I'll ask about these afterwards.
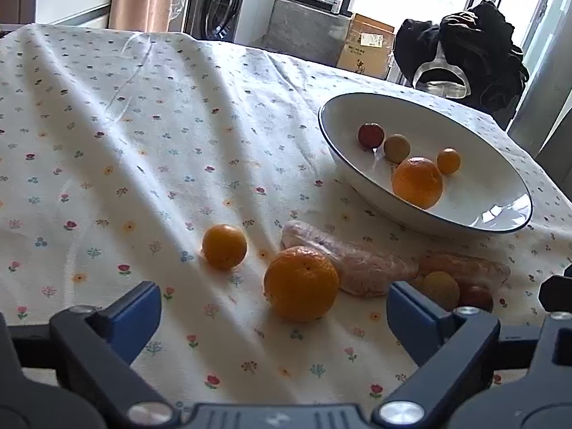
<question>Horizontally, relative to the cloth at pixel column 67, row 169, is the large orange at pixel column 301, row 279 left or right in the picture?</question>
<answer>Right</answer>
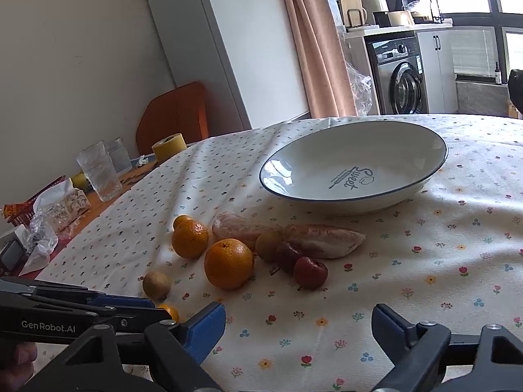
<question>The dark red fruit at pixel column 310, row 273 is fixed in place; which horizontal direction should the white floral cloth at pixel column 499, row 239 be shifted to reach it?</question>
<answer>Left</answer>
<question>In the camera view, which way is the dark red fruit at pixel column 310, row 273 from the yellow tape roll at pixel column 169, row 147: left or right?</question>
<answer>Right</answer>
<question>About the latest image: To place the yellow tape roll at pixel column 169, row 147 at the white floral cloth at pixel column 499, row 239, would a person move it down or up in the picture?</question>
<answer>Down</answer>
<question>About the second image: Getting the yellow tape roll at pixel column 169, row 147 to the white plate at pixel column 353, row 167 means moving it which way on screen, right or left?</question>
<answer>Right</answer>
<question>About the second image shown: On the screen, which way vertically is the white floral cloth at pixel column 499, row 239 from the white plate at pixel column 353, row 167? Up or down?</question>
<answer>Down</answer>
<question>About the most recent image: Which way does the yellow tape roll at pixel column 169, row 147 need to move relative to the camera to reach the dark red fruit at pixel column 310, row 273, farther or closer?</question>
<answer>Closer</answer>
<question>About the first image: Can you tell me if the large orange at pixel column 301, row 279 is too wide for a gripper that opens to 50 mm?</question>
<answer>No</answer>
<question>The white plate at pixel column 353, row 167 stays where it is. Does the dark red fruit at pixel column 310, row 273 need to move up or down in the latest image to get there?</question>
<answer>Up</answer>
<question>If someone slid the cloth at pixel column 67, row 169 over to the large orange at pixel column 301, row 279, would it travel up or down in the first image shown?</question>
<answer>Down</answer>
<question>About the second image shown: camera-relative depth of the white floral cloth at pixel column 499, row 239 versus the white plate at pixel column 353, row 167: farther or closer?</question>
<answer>Closer</answer>
